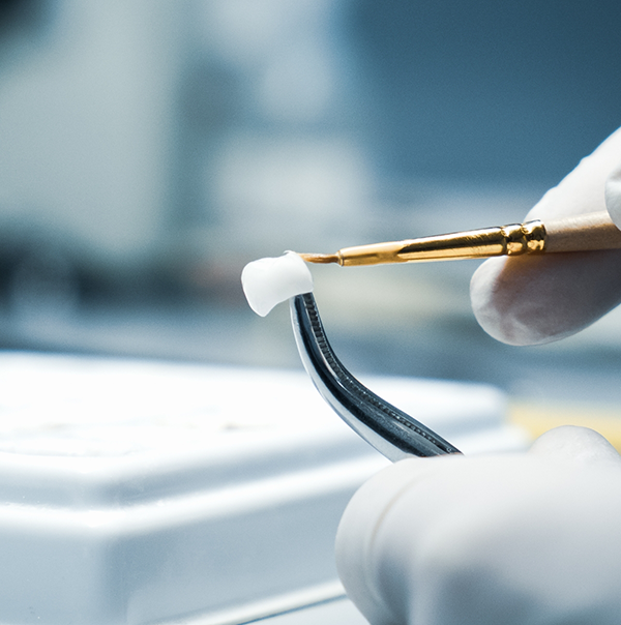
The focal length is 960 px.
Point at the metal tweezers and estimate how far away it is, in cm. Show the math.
Position in the image: (356, 394)
Endpoints: (290, 301), (416, 454)
Span in pixels = sqrt((416 - 290)**2 + (454 - 301)**2) = 198 px
Real span ~ 2.6 cm
Depth = focal length * real span / span in pixels = 960 * 2.6 / 198 = 12.6 cm
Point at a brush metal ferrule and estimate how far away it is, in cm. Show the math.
Position in the image: (450, 245)
Endpoints: (338, 258), (545, 235)
Span in pixels = sqrt((545 - 338)**2 + (258 - 235)**2) = 208 px
Real span ~ 2.8 cm
Depth = focal length * real span / span in pixels = 960 * 2.8 / 208 = 12.9 cm
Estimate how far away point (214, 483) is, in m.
0.141
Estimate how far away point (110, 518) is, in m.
0.129
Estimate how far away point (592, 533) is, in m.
0.101
